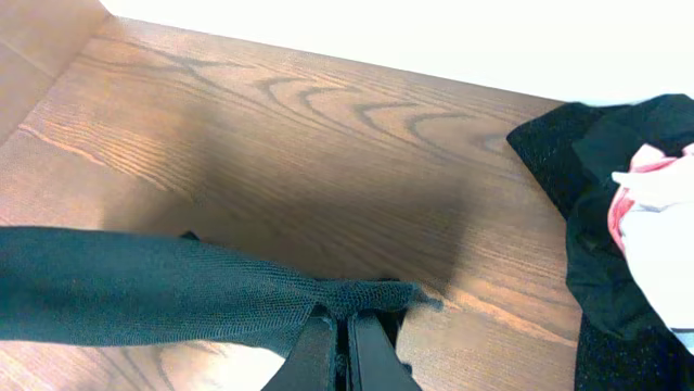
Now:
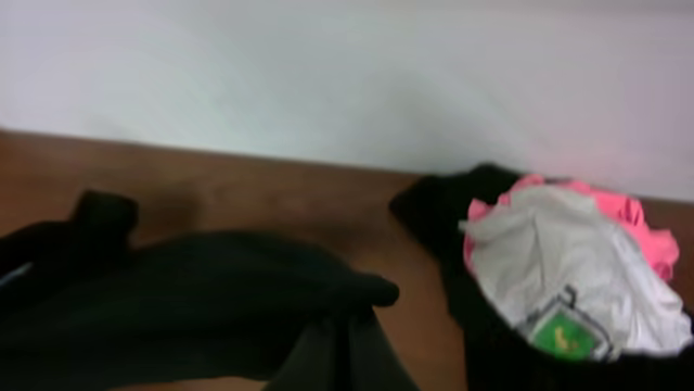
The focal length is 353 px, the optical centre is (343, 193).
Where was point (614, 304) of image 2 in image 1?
out of view
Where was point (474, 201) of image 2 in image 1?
[644, 149]
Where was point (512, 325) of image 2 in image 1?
[668, 328]
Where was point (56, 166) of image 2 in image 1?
[152, 53]
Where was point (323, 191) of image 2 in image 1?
[425, 109]
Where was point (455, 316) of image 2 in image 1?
[574, 293]
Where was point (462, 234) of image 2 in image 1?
[614, 189]
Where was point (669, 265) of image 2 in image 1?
out of view
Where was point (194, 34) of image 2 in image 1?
out of view
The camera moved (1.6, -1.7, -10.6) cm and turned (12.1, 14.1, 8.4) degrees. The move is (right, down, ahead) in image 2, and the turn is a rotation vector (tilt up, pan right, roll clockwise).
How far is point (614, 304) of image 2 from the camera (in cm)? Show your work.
Match in image 1: out of view, so can't triangulate
Depth ≈ 45.5 cm
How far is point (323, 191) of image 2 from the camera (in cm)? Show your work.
Match in image 1: (425, 109)
Lens distortion: small
Corrected for the turn = (425, 109) rotated by (-12.1, -14.1, -8.4) degrees = (329, 182)
Shift in y = 182 − 191 = -9 px, too small to triangulate
Depth ≈ 71.3 cm
